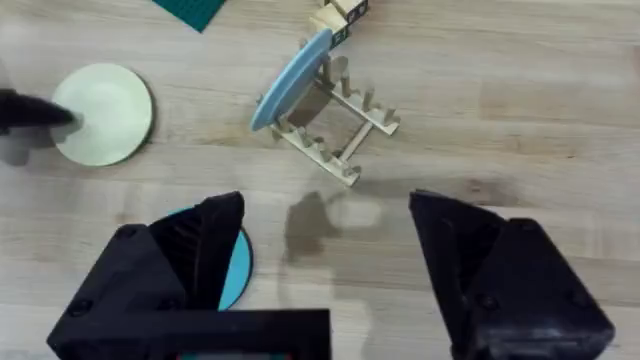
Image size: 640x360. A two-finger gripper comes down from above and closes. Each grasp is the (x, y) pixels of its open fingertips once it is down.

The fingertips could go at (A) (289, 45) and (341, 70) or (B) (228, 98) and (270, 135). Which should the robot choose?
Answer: A

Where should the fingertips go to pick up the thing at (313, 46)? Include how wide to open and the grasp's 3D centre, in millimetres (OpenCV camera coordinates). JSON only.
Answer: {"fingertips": [[278, 68], [317, 93]], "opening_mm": 40, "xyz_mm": [-22, -79, 305]}

